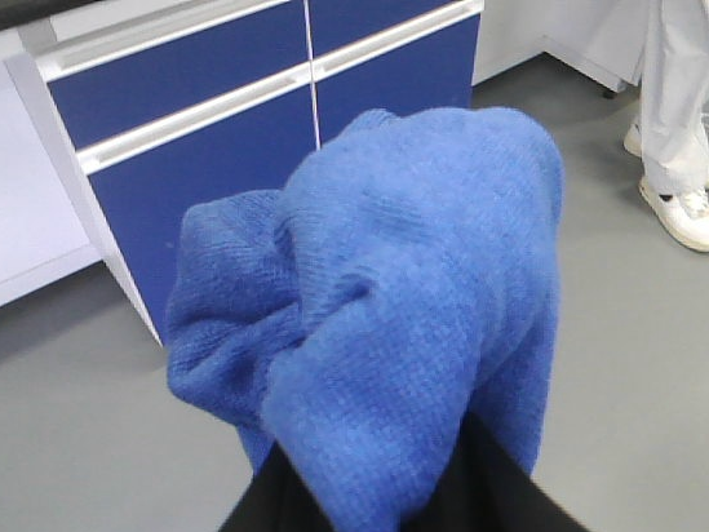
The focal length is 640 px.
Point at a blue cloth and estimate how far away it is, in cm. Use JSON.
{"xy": [381, 323], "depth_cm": 8.8}
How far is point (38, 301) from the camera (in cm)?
144.6
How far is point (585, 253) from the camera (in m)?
1.553
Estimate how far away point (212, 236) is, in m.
0.121
